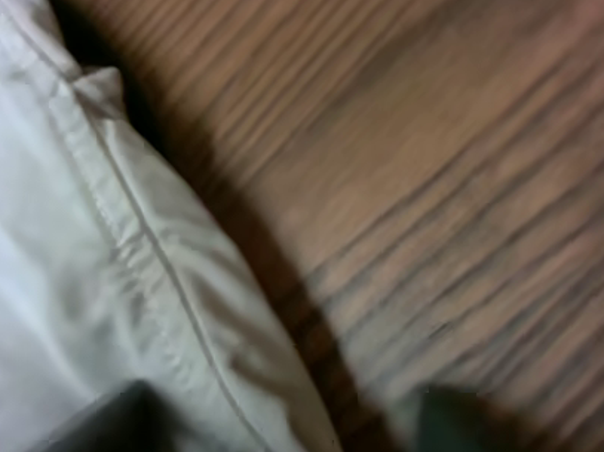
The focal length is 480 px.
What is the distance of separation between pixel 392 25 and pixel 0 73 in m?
0.106

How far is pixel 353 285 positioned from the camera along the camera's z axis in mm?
114

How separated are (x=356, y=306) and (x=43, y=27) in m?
0.112

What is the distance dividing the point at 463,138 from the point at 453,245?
0.026 metres

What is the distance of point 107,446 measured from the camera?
0.236ft

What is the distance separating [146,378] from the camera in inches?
3.65

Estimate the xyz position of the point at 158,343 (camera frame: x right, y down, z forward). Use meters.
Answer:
(-0.028, 0.023, 0.094)

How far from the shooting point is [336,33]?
137mm

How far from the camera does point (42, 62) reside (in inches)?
4.73

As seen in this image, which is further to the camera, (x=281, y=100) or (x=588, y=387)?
(x=281, y=100)

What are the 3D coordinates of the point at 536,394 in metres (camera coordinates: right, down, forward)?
(0.046, 0.033, 0.095)

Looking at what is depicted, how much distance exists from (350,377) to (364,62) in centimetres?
8.1

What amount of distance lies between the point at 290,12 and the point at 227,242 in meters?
0.079

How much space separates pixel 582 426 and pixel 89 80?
13.1 cm

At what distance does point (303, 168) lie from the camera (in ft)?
0.420

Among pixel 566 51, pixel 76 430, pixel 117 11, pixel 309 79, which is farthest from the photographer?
pixel 117 11

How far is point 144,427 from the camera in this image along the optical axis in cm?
8.9

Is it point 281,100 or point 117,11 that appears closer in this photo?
point 281,100

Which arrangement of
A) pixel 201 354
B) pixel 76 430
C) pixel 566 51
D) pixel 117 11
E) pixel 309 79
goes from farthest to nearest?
pixel 117 11 → pixel 309 79 → pixel 566 51 → pixel 201 354 → pixel 76 430

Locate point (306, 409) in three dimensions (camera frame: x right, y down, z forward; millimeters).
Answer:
(1, 35, 92)

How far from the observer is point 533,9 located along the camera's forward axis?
0.387ft

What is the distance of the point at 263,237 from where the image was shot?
4.96 inches

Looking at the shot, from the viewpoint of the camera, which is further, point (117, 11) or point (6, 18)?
point (117, 11)
